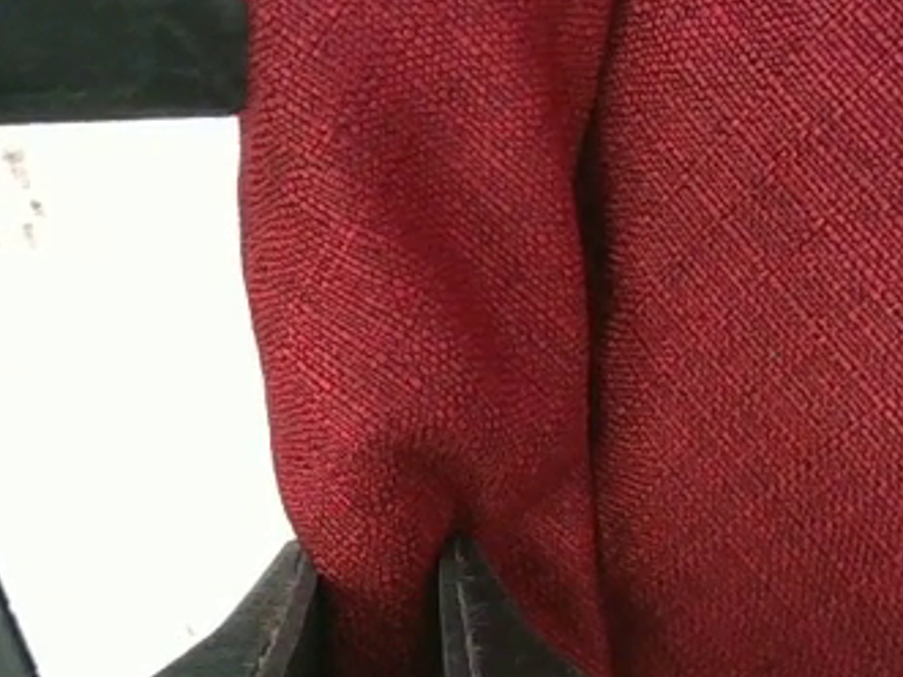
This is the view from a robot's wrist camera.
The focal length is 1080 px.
**Question:** Please find the distance between the cloth at (770, 159) and the gripper's fingertips. A rough figure will do.
**Answer:** 72 millimeters

